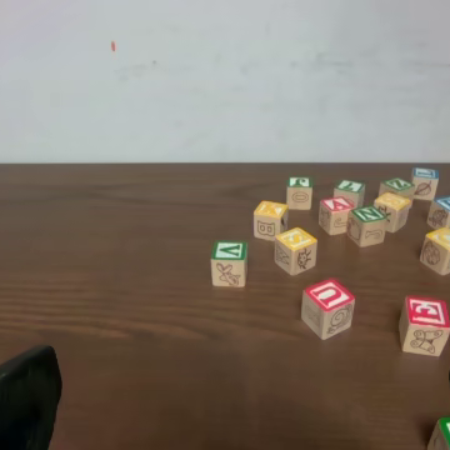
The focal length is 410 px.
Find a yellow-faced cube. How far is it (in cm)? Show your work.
Position in the image: (296, 244)
Endpoints: (296, 228), (296, 274)
Size in the image = 274 − 228 = 46 px
Physical size ≈ 4.4 cm
Depth = focal length × physical size / size in the image = 410 × 4.4 / 46 = 39.2 cm
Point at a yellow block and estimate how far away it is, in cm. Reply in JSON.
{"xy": [441, 236], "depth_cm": 38.6}
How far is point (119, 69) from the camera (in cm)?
55.8
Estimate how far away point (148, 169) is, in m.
0.605
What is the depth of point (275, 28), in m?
0.527
